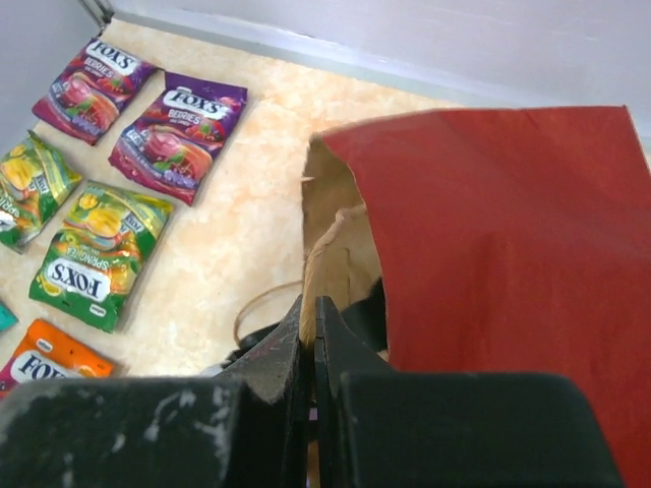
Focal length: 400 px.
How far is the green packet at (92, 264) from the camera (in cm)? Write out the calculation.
Physical size ~ 16.1 cm
Opposite edges: (69, 313), (128, 191)
Size in the image = sqrt((128 - 69)**2 + (313 - 191)**2) = 136 px
Distance from the camera = focal length * physical size / size in the image = 400 * 16.1 / 136 = 47.4 cm
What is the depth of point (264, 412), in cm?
3.9
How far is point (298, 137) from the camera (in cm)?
51.4
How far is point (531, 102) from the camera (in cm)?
48.3
